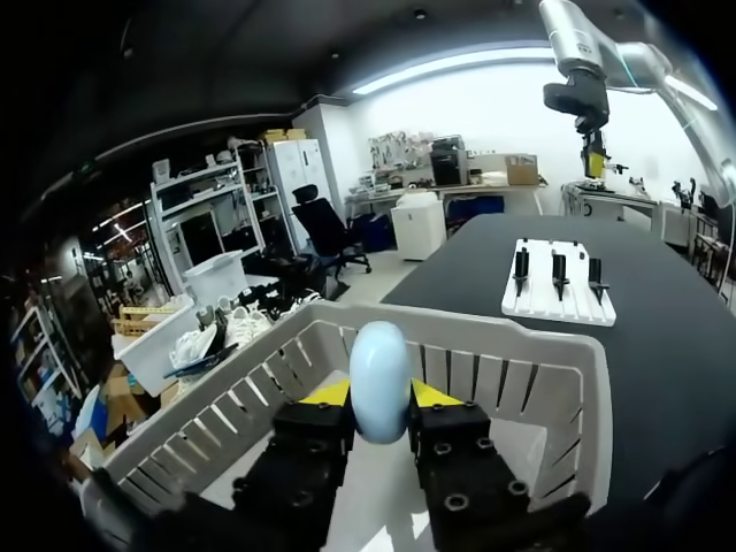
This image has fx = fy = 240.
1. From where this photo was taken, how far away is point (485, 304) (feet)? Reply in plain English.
It's about 1.0ft away.
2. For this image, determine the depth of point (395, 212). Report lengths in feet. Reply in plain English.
That's 8.2ft.
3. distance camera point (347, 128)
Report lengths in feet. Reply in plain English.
Point (347, 128) sits about 11.4ft away.
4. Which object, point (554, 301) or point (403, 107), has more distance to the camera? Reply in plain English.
That would be point (403, 107).
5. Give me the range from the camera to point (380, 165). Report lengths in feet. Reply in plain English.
The depth is 11.7ft.
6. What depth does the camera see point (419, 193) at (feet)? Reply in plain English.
About 7.9ft.
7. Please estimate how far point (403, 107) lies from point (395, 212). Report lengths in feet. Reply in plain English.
Best guess: 6.5ft.
